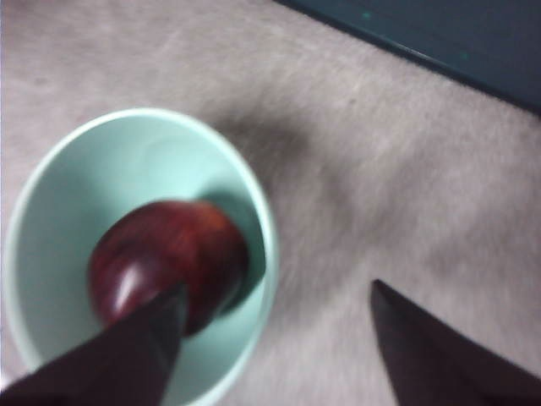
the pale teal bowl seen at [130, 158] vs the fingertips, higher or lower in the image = Higher.
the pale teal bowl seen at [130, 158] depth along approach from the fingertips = 8 centimetres.
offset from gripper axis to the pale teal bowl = 7 centimetres left / 2 centimetres up.
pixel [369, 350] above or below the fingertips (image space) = Below.
